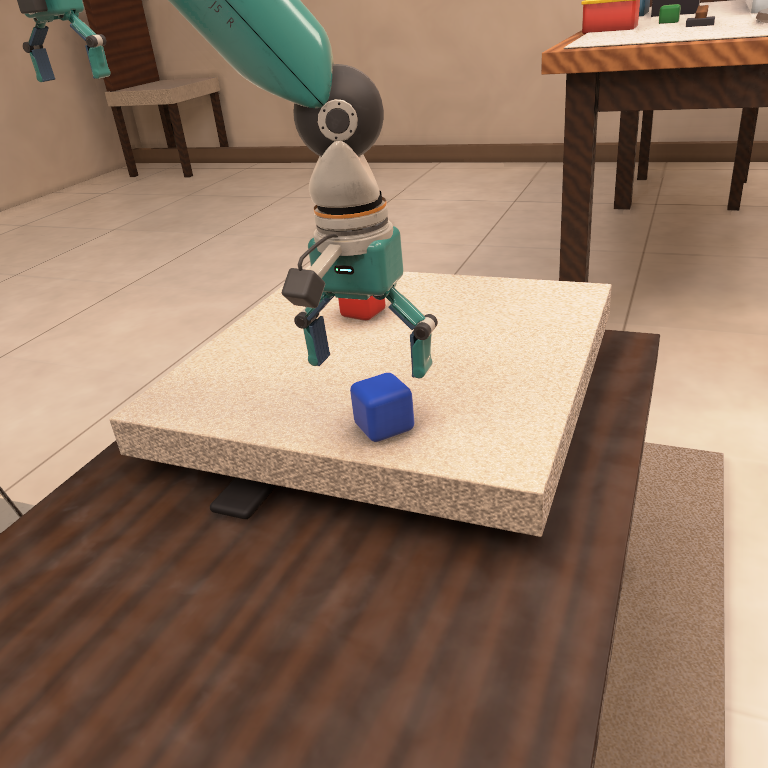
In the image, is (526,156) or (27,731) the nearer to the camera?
(27,731)

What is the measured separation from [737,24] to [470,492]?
5.193 ft

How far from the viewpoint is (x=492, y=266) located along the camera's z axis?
8.156ft

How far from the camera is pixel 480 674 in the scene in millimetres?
542

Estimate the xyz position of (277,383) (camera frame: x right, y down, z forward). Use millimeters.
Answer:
(-123, -1, 812)

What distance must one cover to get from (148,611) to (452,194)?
300.1cm

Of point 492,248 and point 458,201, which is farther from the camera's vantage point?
point 458,201

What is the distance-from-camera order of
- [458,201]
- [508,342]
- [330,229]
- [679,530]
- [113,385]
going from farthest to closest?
[458,201], [113,385], [679,530], [508,342], [330,229]

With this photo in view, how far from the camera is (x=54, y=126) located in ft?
13.64

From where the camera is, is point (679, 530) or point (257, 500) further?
point (679, 530)

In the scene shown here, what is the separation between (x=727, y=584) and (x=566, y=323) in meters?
0.59

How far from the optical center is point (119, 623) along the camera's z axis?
620 mm

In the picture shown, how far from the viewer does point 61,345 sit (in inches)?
87.61

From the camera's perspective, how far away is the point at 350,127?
21.09 inches

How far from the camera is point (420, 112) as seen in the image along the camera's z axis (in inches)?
156.85

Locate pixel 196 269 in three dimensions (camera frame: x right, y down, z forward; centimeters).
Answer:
(-73.6, -44.9, 274.7)

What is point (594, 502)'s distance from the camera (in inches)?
27.67

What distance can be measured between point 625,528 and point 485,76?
141.10 inches

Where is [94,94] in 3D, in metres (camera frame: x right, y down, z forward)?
(-1.822, -1.822, 4.404)

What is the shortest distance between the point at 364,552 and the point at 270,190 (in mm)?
3368

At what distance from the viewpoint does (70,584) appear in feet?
2.19

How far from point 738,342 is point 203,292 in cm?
173.7

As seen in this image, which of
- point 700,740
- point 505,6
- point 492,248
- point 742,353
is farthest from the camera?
point 505,6
